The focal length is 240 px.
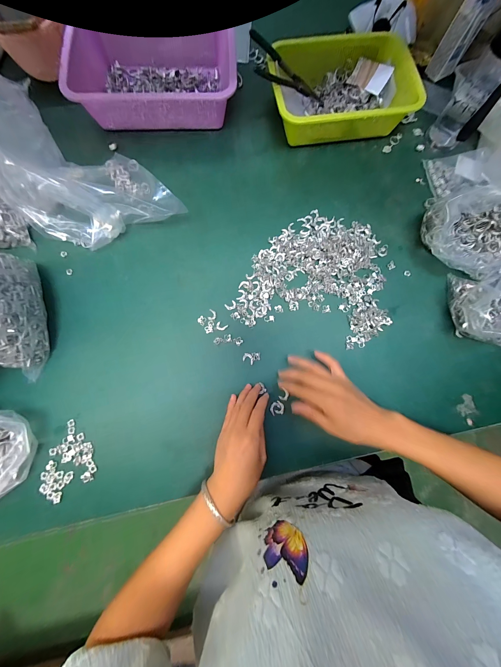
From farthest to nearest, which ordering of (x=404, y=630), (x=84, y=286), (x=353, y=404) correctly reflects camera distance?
(x=84, y=286)
(x=353, y=404)
(x=404, y=630)

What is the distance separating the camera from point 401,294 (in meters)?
0.422

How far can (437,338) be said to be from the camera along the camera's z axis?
1.328 feet

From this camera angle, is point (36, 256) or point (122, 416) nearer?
point (122, 416)

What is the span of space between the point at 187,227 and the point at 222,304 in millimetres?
167

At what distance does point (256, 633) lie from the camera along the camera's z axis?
159 millimetres

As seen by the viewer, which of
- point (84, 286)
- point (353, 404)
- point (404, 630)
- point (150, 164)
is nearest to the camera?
point (404, 630)

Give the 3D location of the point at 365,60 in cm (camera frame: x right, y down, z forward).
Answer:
(22.9, -54.5, 48.0)

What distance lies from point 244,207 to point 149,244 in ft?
0.629

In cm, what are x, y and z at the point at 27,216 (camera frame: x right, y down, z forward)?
(-34.8, -18.3, 37.6)

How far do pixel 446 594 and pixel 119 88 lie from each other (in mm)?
849

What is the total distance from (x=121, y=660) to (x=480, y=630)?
0.953 feet

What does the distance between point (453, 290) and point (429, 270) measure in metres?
0.052

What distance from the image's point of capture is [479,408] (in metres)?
0.378

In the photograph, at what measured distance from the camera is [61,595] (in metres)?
0.878

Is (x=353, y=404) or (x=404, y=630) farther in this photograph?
(x=353, y=404)

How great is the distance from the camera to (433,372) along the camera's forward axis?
1.292 feet

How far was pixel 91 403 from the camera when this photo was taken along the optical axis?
1.223 feet

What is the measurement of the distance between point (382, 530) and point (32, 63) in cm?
93.3

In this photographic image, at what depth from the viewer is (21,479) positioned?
326 mm

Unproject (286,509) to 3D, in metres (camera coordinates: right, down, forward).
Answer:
(0.038, 0.183, 0.250)

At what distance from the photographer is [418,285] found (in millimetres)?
430

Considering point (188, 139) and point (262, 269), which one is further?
point (188, 139)
